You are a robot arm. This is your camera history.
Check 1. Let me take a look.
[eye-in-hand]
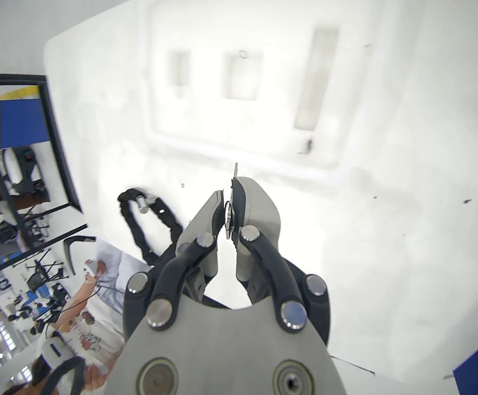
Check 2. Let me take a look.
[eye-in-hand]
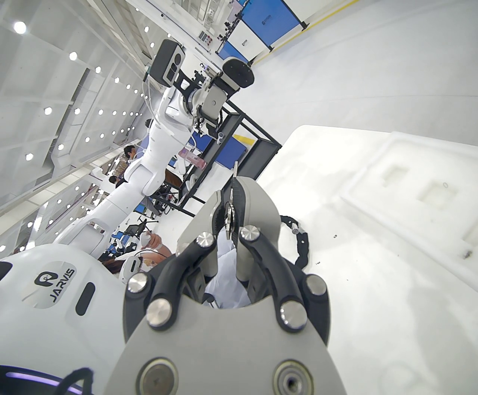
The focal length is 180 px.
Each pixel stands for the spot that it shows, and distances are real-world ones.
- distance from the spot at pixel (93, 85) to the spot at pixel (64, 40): 1531 mm.
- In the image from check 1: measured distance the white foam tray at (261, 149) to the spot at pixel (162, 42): 202 mm.
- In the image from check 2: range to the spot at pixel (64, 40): 3027 mm.
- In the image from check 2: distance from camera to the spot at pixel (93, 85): 4479 mm.
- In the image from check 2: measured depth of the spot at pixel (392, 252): 341 mm.
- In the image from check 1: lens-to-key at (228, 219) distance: 112 mm.
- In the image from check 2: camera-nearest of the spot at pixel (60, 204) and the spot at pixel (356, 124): The spot at pixel (356, 124).
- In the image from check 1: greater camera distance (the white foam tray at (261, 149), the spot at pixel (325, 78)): The white foam tray at (261, 149).
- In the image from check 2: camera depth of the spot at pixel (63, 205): 5361 mm.
